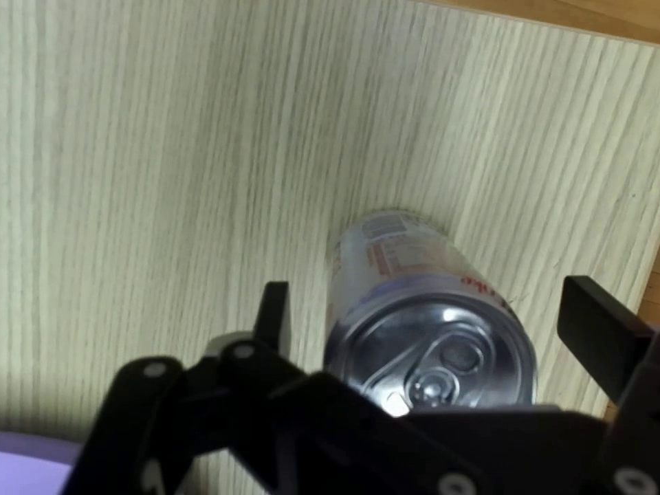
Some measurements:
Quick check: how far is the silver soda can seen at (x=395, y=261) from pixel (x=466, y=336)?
3.3 centimetres

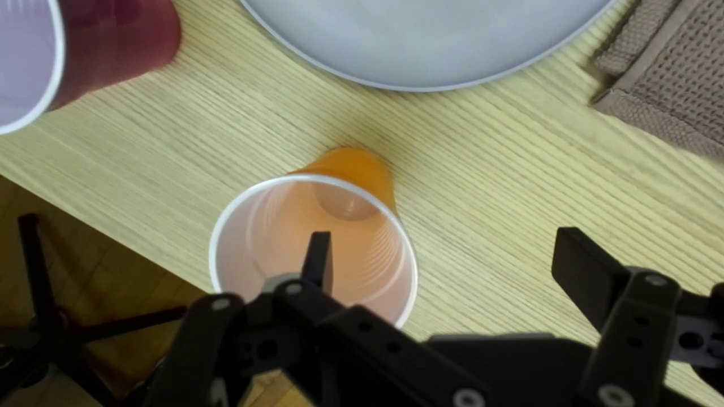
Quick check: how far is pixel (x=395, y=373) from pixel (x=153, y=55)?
23.3 centimetres

